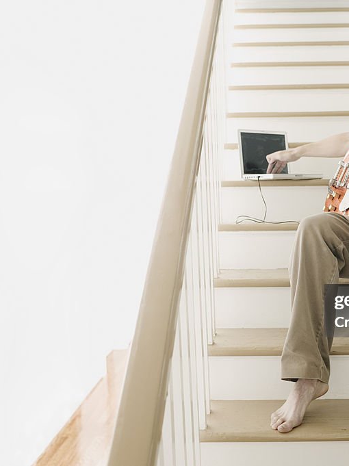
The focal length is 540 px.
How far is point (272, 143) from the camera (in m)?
2.229
